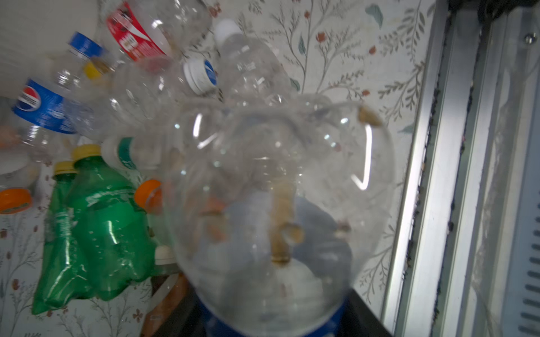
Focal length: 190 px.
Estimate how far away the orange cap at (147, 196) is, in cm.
18.4
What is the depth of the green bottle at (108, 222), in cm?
20.0
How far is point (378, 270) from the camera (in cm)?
18.6
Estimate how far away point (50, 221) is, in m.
0.216
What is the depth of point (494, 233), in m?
0.170
